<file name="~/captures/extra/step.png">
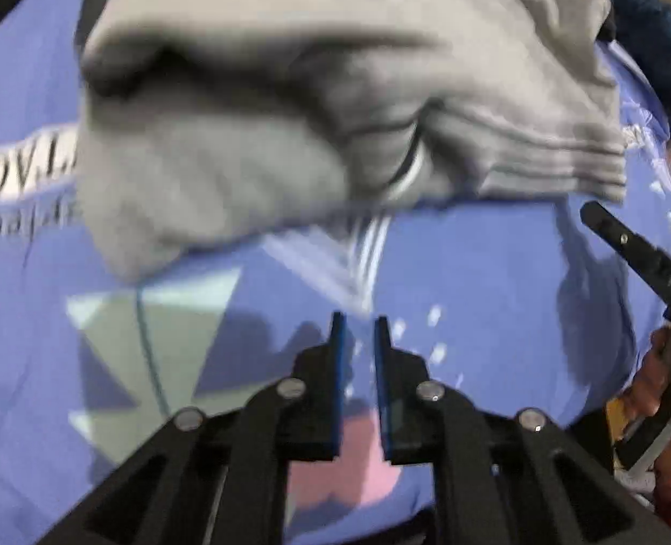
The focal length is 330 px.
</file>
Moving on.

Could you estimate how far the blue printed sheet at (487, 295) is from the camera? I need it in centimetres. 18.9 centimeters
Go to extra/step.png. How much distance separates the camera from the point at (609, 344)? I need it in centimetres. 22.3 centimeters
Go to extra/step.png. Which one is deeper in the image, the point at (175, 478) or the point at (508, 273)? the point at (508, 273)
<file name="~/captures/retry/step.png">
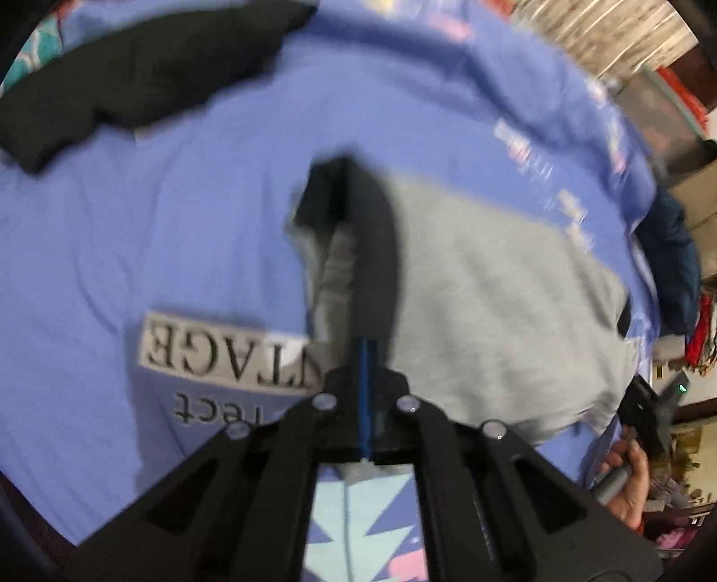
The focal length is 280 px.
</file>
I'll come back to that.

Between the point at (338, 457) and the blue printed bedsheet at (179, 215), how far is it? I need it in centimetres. 17.7 centimeters
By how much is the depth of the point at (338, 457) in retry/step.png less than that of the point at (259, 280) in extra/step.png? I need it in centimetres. 8.6 centimeters
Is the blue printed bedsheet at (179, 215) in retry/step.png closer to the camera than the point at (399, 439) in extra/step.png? no
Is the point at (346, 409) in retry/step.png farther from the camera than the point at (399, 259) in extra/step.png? no
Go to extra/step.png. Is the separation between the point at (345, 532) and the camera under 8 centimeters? no
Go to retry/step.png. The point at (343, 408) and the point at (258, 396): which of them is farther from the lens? the point at (258, 396)
